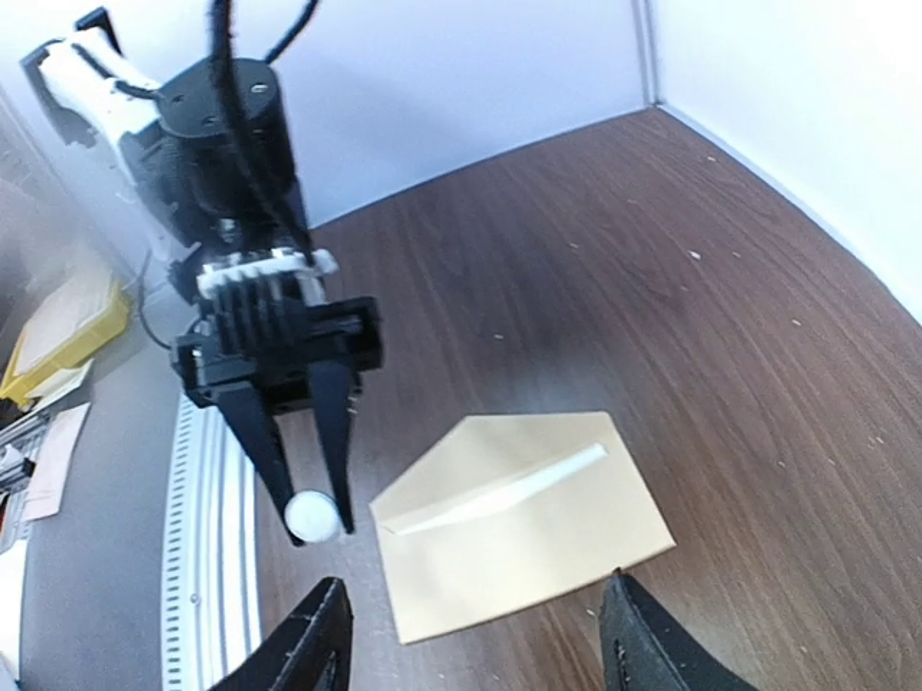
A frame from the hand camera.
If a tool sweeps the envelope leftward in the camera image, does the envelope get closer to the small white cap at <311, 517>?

yes

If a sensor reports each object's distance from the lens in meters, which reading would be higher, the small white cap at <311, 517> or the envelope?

the envelope

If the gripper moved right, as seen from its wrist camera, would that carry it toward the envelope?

yes

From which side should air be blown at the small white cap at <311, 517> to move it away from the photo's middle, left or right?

right

